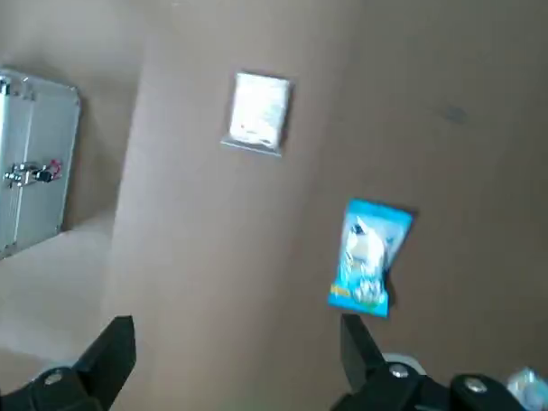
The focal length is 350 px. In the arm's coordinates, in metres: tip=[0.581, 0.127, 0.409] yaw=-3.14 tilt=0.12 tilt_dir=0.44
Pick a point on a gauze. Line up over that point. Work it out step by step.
Gauze: pixel (259, 112)
Going straight down, the gripper lands at: (282, 188)
Offset right in the image ≈ -0.033 m
Offset up in the image ≈ 0.116 m
Image right, in the arm's axes = (cos(yaw), sin(yaw)) = (cos(-3.14), sin(-3.14)) = (-1.000, -0.002)
Image up, in the arm's axes = (-sin(yaw), cos(yaw)) = (0.002, -1.000)
Move = offset right × image right + offset up × image up = -0.033 × (-1.000, -0.002) + 0.116 × (0.002, -1.000) = (0.033, -0.116) m
New position = tip + move = (0.581, 0.127) + (0.033, -0.116) = (0.614, 0.011) m
Distance to move = √(0.033² + (-0.116)²) = 0.121 m
Lined up to begin with (within 0.02 m)? 0.121 ≥ 0.02, so no
